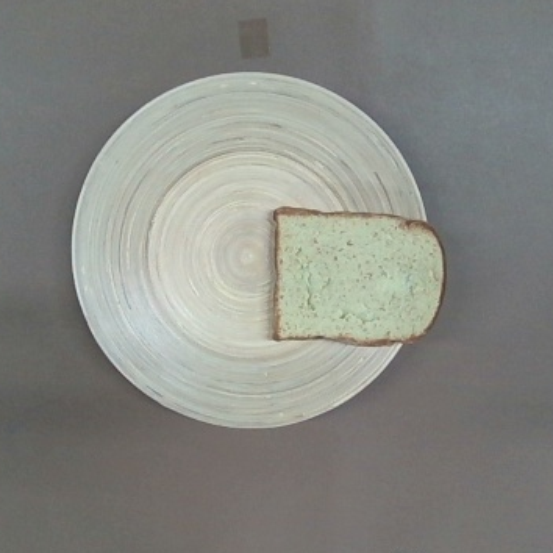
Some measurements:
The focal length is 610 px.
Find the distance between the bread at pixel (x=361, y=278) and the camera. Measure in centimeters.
50.8
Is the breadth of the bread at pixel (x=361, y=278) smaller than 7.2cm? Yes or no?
No
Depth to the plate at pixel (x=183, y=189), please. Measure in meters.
0.526
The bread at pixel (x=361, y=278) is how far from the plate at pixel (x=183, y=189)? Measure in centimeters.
17.2
